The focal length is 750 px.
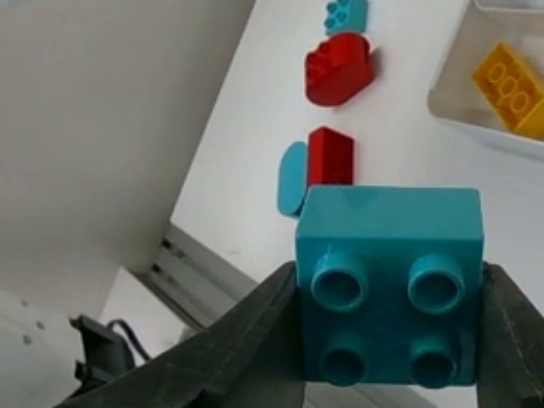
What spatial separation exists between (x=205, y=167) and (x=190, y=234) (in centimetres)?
7.2

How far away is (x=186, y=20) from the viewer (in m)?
0.868

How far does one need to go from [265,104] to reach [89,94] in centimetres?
21.0

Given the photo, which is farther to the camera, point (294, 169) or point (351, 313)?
point (294, 169)

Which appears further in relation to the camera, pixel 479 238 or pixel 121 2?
pixel 121 2

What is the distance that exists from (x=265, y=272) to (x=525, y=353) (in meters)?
0.568

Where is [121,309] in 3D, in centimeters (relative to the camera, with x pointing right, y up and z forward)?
(-16.0, -11.5, 87.0)

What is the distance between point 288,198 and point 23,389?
22.3cm

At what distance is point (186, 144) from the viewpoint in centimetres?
89.9

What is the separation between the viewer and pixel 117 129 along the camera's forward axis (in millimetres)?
865

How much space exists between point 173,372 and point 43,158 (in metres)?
0.781

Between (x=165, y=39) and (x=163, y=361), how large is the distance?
798 mm

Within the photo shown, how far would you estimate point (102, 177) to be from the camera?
0.869 m

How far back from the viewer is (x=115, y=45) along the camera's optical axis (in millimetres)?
844

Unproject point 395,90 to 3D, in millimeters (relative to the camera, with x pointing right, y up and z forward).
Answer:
(95, 87, 573)

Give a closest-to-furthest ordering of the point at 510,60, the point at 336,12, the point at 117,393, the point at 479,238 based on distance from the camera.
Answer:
the point at 117,393, the point at 479,238, the point at 510,60, the point at 336,12

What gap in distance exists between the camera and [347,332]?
0.134 metres

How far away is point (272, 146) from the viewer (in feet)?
2.328

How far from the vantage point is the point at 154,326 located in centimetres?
79.3

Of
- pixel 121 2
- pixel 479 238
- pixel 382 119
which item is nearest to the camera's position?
pixel 479 238

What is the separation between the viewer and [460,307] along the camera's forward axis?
0.417 feet

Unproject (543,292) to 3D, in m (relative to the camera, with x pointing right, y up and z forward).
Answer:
(0.151, -0.050, 0.405)

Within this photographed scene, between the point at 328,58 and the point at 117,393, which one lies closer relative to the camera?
the point at 117,393
